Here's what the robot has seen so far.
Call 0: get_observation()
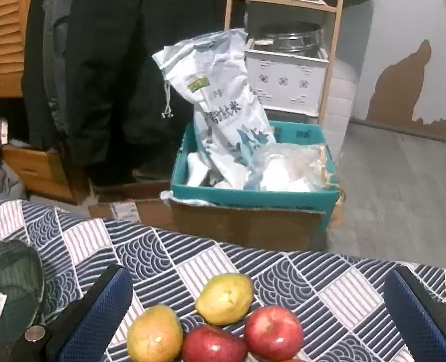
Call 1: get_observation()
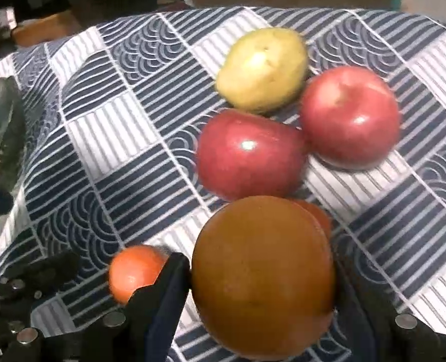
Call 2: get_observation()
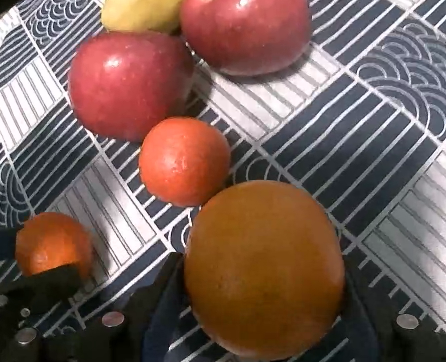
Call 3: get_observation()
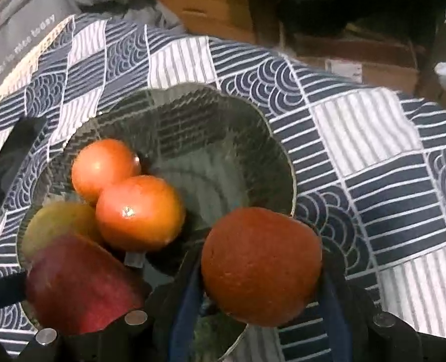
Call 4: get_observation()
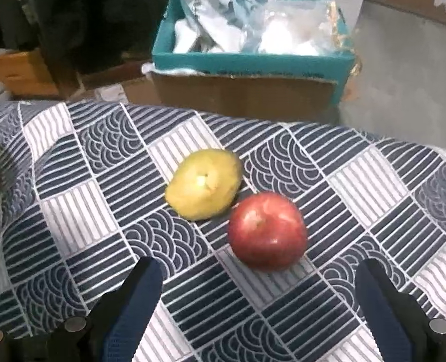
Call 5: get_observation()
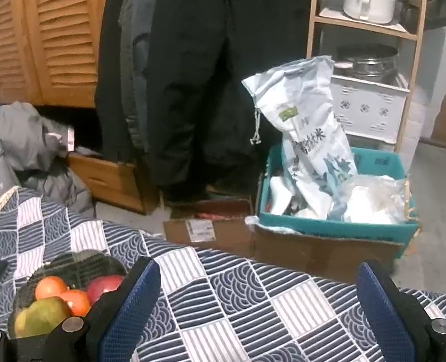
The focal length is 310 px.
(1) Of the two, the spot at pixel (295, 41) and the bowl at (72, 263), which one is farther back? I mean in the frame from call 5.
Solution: spot at pixel (295, 41)
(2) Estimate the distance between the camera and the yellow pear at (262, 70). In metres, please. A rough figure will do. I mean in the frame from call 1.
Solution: 0.20
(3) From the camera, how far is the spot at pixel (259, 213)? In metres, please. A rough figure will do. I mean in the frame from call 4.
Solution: 0.26
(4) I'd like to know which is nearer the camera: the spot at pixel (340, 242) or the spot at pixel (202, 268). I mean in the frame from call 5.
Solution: spot at pixel (202, 268)
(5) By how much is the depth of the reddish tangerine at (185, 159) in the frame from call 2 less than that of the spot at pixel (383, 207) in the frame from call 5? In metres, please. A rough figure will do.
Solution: 0.46
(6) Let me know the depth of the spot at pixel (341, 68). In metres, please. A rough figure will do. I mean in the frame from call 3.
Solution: 0.55
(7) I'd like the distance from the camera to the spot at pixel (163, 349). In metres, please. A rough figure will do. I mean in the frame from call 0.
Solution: 0.30
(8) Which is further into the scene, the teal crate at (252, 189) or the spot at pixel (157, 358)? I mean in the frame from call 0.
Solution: teal crate at (252, 189)
